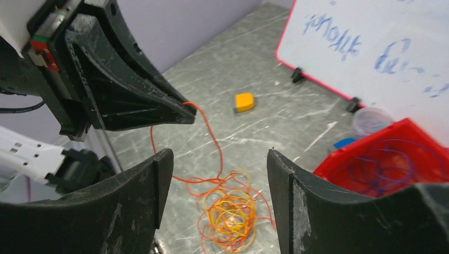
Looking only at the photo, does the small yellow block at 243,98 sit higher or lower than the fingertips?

The small yellow block at 243,98 is higher in the photo.

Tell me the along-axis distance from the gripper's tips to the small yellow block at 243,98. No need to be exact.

Looks like 33cm.

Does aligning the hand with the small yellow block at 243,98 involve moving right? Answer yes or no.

Yes

